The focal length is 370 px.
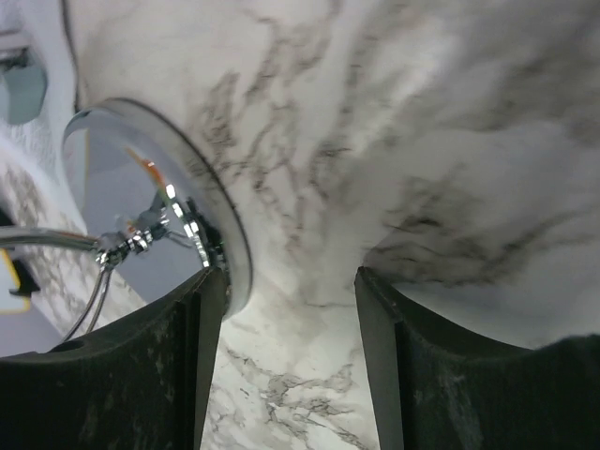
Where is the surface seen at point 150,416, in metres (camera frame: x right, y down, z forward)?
(-0.033, 0.040, 0.078)

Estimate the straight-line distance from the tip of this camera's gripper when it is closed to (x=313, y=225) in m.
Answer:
0.023

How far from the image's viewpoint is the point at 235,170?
16.5 cm

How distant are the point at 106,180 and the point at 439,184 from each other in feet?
0.581

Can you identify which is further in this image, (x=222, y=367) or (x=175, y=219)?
(x=222, y=367)

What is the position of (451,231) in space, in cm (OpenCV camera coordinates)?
(4.8, 0.1, 11.7)

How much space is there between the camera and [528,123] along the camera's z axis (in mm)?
90

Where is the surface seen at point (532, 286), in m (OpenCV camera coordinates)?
(0.070, 0.018, 0.110)

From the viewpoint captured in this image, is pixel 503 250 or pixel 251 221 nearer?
pixel 503 250

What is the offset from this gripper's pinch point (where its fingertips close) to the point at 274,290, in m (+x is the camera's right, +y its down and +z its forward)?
(-0.009, 0.013, 0.045)

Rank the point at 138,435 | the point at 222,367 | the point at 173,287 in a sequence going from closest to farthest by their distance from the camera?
the point at 138,435 < the point at 173,287 < the point at 222,367

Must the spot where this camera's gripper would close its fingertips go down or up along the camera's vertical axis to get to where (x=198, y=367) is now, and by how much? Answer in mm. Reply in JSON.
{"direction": "down", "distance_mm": 22}

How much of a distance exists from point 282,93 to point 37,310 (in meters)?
0.901

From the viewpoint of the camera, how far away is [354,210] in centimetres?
13.6

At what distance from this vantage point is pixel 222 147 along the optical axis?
0.532ft

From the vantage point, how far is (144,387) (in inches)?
2.96

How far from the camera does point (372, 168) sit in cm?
12.3

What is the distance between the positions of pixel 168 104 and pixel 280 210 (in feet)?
0.240

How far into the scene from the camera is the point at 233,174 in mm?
166

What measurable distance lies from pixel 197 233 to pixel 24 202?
35.3 cm

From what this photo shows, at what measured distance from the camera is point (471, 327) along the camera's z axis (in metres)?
0.131

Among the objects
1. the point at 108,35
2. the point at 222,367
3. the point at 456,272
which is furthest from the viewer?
the point at 222,367

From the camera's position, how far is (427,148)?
0.109m

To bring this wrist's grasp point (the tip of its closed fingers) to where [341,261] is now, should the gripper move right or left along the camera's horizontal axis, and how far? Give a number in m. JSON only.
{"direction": "right", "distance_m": 0.022}

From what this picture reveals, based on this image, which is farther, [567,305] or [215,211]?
[215,211]

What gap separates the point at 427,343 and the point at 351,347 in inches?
4.52

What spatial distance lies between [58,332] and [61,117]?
0.681m
